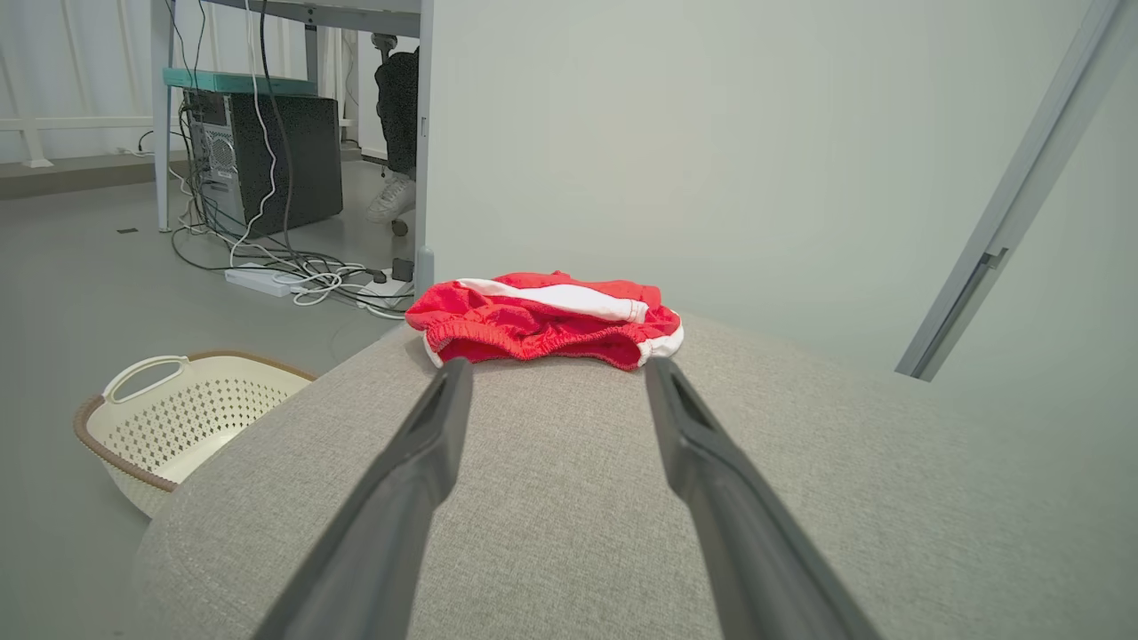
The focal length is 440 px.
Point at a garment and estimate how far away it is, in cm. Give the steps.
Pixel: (523, 316)
Opposite edges: (405, 317), (680, 322)
Apparent size = sqrt((680 - 405)^2 + (322 - 317)^2) = 275 px
Physical size: about 25.9 cm
Distance = focal length * physical size / apparent size = 440 * 25.9 / 275 = 41.4 cm
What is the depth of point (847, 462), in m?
0.309
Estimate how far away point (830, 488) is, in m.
0.284
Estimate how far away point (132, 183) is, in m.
2.019
